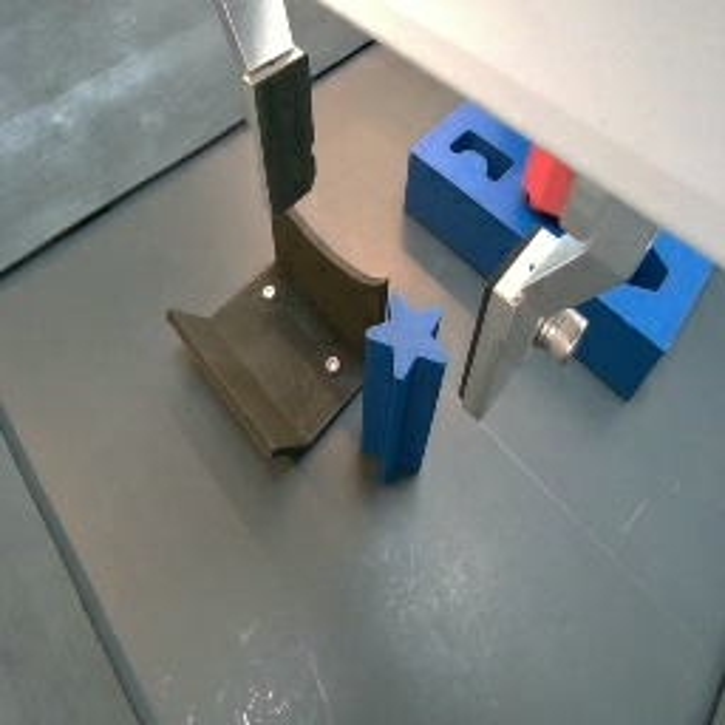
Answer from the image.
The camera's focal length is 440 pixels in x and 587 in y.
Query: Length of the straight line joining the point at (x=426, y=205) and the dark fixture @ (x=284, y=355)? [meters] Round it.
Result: The distance is about 0.17 meters.
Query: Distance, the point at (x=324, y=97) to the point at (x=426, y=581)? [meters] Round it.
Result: About 0.41 meters.
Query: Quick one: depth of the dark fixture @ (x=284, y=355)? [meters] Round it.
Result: Estimated at 0.34 meters.
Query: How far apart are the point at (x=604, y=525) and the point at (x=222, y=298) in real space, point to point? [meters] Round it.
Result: About 0.31 meters apart.
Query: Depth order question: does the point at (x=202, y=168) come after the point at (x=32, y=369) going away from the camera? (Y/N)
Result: Y
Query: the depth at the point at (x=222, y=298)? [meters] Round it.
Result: It's roughly 0.37 meters from the lens.
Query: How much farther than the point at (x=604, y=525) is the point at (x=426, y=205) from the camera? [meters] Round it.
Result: The point at (x=426, y=205) sits 0.11 meters further back.
